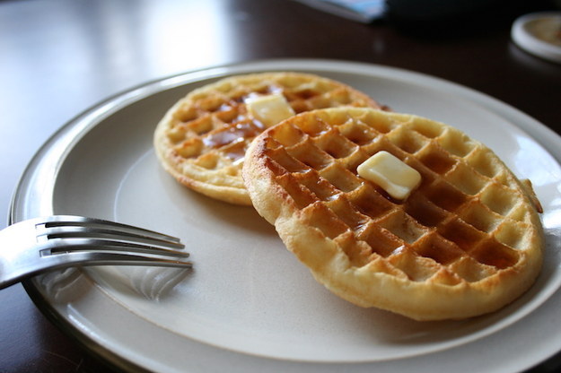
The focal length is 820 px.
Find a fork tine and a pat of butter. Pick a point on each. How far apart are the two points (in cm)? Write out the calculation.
Fork tine: at (109, 247), depth ~ 25.4 cm
Pat of butter: at (390, 174), depth ~ 27.3 cm
Offset across the image ~ 9.3 cm
Depth offset = 27.3 - 25.4 = 1.9 cm
Distance = sqrt(offset across the image**2 + depth offset**2) = sqrt(9.3**2 + 1.9**2) = 9.5 cm
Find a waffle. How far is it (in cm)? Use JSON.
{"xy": [389, 234], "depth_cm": 25.5}
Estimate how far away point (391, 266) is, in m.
0.241
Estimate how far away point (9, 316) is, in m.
0.249
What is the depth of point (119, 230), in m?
0.265
